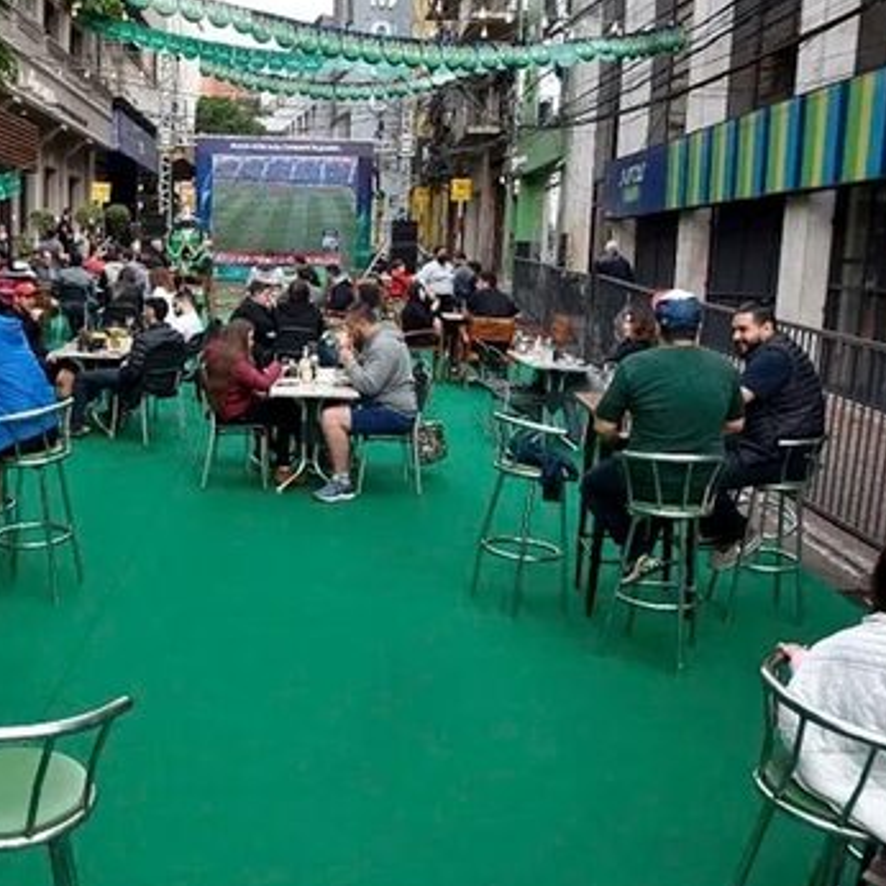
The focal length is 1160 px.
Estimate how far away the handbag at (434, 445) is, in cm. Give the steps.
Edge pixels: (428, 419), (433, 464)
Real size ≈ 34.8 cm
Size in pixels = √((433 − 428)² + (464 − 419)²) = 45 px
Depth = focal length × real size ÷ size in pixels = 1160 × 34.8 ÷ 45 = 897.1 cm
